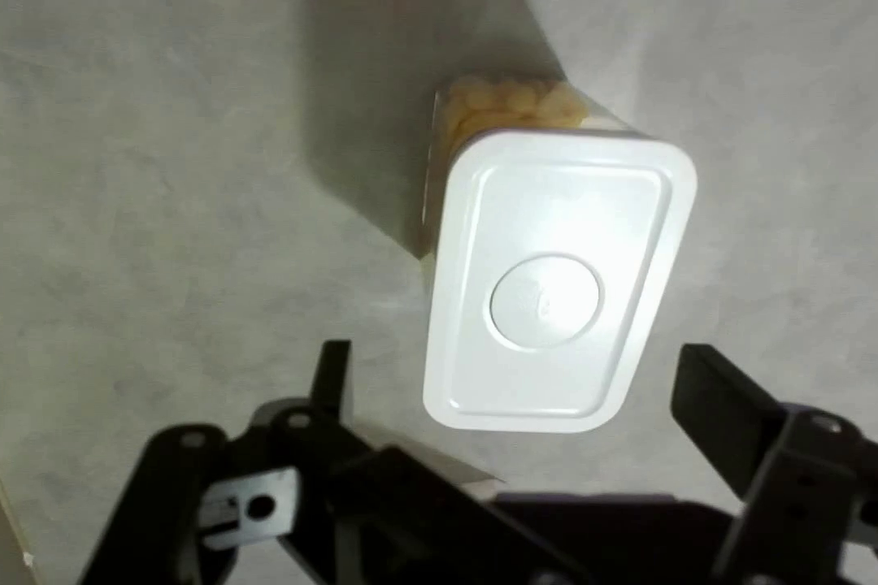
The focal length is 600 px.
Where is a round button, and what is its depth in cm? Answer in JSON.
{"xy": [545, 293], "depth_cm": 27.2}
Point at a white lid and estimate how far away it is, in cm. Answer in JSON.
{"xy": [567, 205], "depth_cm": 25.0}
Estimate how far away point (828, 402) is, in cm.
53.6
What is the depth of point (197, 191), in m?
0.419
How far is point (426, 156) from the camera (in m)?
0.407
